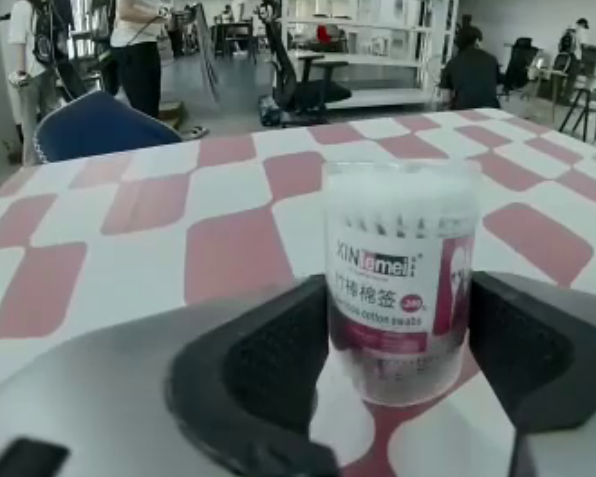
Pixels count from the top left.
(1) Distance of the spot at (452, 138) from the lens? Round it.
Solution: 0.31m
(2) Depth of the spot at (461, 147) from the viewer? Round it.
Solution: 0.28m
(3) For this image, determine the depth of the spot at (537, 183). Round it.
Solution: 0.21m
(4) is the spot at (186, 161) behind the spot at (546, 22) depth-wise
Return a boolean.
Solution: false
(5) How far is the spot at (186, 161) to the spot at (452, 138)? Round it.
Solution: 0.33m
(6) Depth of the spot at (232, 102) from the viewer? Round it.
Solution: 3.38m
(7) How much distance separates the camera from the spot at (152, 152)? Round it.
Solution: 0.33m
